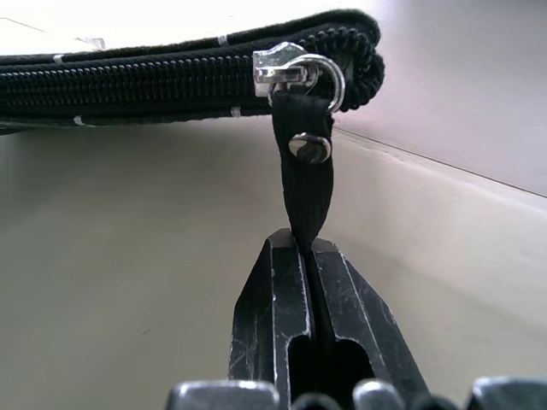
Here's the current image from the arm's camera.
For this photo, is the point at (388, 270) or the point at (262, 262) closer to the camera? The point at (262, 262)
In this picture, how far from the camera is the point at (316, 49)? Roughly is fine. 8 cm
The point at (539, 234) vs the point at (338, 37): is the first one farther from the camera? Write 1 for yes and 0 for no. 1
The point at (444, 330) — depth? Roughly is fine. 11 cm
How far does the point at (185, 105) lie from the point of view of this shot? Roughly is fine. 10 cm
